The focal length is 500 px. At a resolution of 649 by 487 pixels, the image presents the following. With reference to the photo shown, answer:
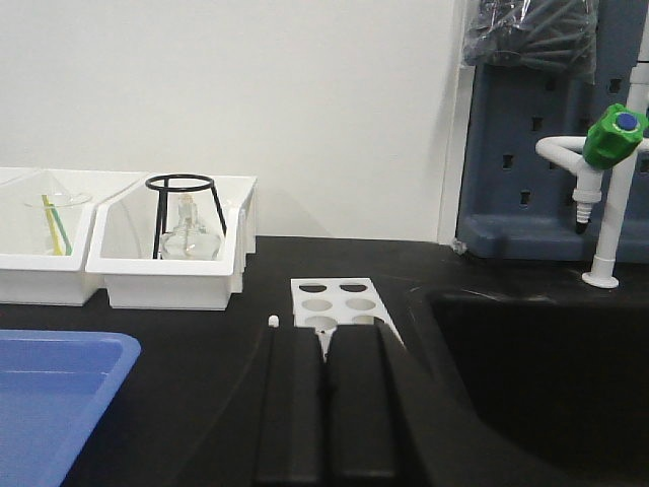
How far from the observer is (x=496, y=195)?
0.779m

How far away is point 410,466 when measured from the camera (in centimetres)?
7.2

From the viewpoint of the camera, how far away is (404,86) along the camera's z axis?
760mm

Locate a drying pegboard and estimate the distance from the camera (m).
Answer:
(517, 152), 0.759 m

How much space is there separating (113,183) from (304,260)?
11.85 inches

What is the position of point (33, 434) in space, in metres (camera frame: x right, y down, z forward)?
(-0.216, 0.152, 0.375)

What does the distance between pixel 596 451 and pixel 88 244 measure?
2.287 ft

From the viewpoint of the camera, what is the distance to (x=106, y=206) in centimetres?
56.1

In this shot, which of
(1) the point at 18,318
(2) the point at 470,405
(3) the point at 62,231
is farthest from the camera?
(3) the point at 62,231

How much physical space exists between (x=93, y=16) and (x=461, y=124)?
1.837 ft

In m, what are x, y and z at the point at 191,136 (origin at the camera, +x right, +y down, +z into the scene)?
(-0.210, -0.143, 0.784)

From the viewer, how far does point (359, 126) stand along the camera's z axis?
77.7cm

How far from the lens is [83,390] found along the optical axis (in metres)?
0.426

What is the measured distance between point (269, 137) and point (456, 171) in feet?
0.971

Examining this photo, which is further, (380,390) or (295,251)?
(295,251)

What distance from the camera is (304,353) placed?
0.103m

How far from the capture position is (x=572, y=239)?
71.7 centimetres

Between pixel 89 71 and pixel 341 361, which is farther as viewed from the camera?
pixel 89 71
